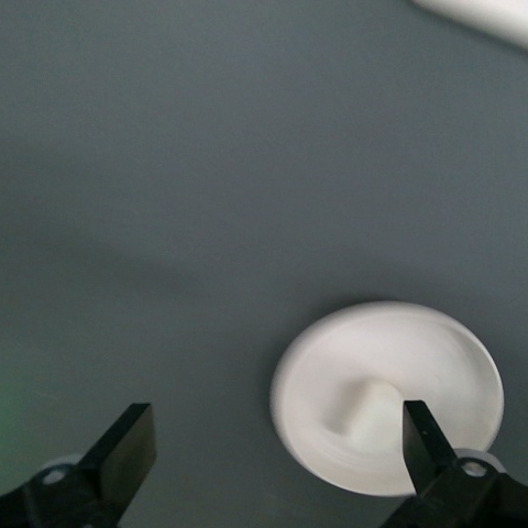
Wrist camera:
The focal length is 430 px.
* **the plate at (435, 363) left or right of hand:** Right
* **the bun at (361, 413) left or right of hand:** Right
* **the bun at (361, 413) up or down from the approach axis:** Down
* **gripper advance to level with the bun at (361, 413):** 23.1 cm
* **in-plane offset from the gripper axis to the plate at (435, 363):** Right by 12.6 cm, down by 4.3 cm
